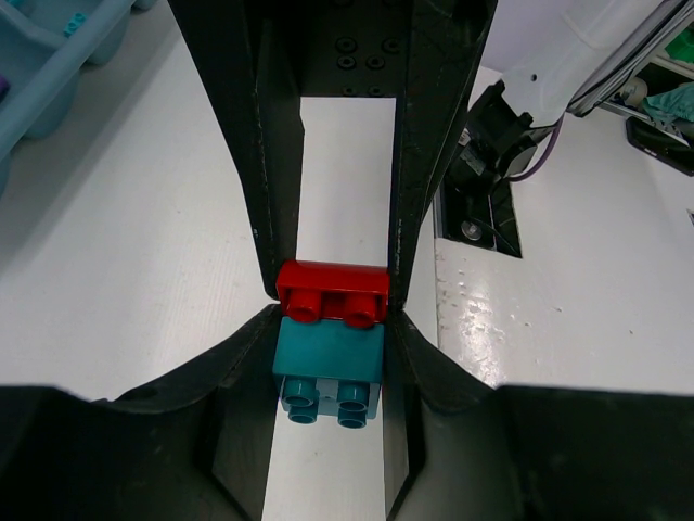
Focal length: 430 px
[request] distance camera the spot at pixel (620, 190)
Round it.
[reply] Roughly 0.69 meters
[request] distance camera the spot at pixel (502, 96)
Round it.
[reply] Roughly 0.45 meters
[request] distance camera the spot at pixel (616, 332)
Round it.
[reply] Roughly 0.54 meters
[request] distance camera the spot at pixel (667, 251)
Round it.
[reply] Roughly 0.66 meters
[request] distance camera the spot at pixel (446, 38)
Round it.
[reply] Roughly 0.09 meters
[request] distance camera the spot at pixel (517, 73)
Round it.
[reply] Roughly 0.43 meters
